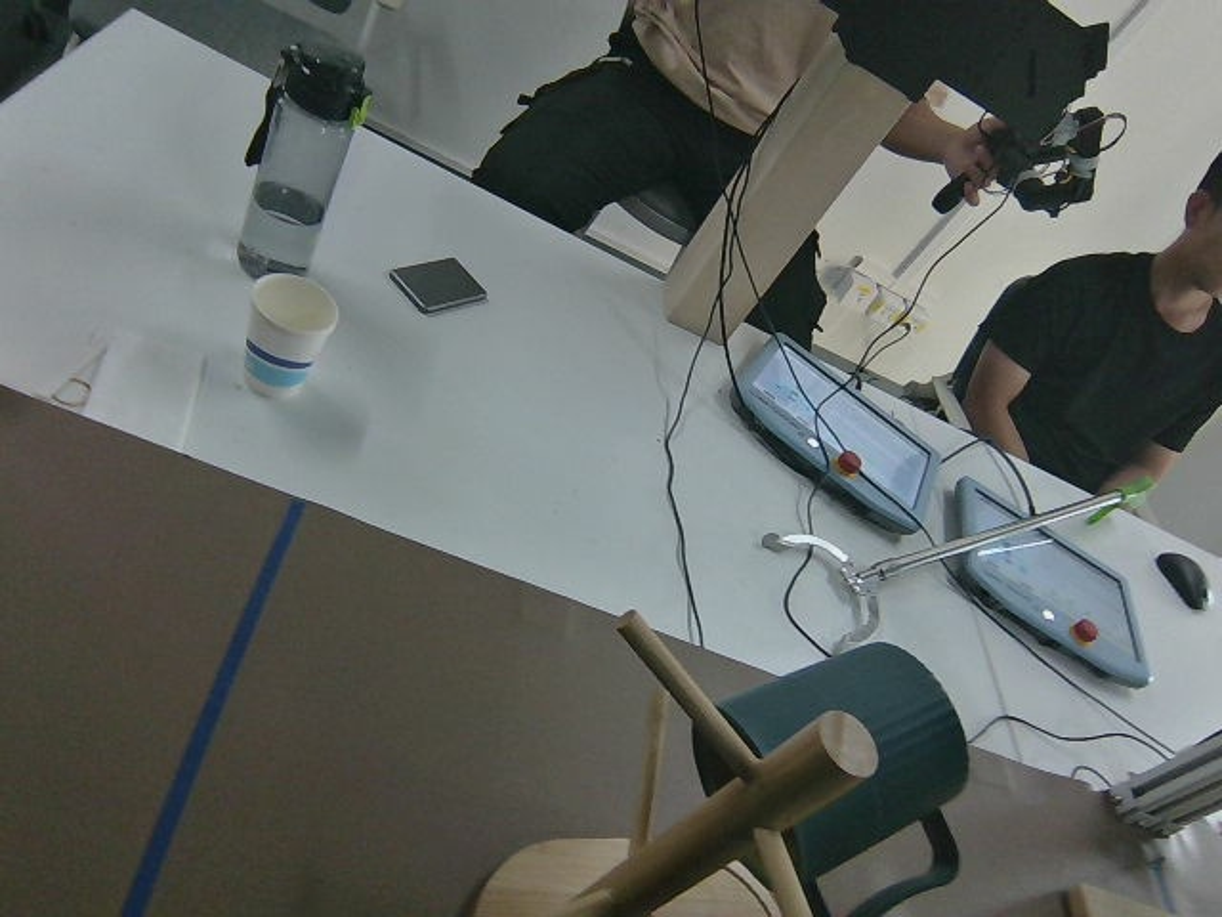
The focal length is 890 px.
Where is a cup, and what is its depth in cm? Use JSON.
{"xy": [294, 314], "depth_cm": 76.6}
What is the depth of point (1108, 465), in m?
1.797
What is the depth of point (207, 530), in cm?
56.4
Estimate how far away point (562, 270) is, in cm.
118.5
